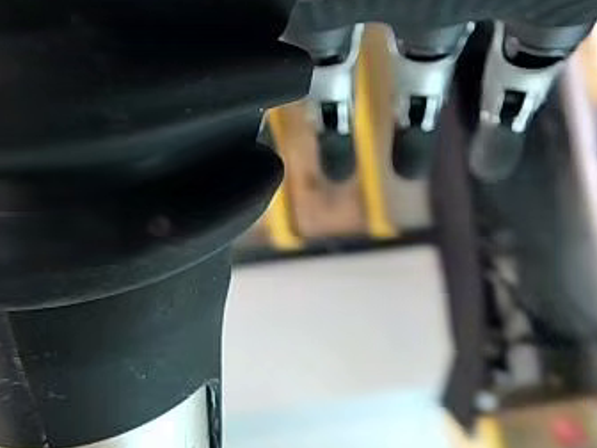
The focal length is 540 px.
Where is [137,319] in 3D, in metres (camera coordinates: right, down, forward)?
(-0.018, 0.011, 0.064)

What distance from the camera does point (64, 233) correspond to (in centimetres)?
5.4

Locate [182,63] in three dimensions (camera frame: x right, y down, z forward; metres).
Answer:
(-0.011, -0.015, 0.051)

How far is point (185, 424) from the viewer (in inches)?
2.99

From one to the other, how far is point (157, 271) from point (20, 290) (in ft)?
0.042

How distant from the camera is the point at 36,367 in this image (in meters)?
0.063

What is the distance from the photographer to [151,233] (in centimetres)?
5.6

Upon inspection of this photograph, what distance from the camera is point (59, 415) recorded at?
67mm

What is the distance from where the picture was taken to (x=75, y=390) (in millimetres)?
66

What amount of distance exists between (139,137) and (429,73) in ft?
0.378

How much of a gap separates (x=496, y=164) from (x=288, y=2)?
0.420ft

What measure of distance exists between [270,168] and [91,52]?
27 mm

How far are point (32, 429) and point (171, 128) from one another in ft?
0.138

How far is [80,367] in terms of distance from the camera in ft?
0.211

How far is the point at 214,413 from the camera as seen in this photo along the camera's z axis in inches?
3.25

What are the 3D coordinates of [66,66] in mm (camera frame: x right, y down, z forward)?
(-19, -13, 47)

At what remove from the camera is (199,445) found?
0.261ft
